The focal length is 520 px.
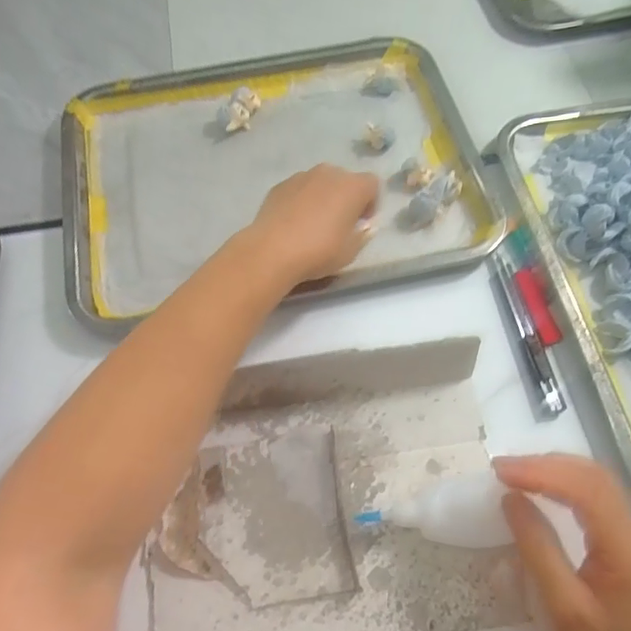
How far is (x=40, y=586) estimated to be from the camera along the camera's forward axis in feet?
0.666

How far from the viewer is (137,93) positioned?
50.3 cm

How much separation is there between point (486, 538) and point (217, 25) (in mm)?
577

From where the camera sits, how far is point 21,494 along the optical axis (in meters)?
0.209

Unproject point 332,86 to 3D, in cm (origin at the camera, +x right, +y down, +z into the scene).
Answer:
(1.6, -22.8, 51.8)

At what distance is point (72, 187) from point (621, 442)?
467 millimetres

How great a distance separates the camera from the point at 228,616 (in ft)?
1.044

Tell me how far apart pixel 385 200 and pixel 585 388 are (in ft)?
0.722

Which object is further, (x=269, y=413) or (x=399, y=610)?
(x=269, y=413)

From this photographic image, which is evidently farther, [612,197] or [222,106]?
[222,106]

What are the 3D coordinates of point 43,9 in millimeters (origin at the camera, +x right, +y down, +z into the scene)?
(-299, -337, 573)

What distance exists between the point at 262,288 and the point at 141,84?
0.324 meters

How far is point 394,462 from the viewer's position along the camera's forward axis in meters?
0.359

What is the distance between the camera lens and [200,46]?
568 millimetres

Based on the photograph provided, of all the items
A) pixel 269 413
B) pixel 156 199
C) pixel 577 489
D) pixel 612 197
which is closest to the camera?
pixel 577 489

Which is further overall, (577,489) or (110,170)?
(110,170)

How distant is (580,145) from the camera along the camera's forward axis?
18.30 inches

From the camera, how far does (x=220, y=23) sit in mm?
588

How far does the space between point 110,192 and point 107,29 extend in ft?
0.762

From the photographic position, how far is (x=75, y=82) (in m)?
0.537

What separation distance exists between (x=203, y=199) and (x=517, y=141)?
11.20 inches

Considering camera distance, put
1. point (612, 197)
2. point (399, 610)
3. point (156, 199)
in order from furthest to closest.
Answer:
point (156, 199), point (612, 197), point (399, 610)

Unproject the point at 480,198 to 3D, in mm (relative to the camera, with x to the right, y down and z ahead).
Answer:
(137, -97, 435)
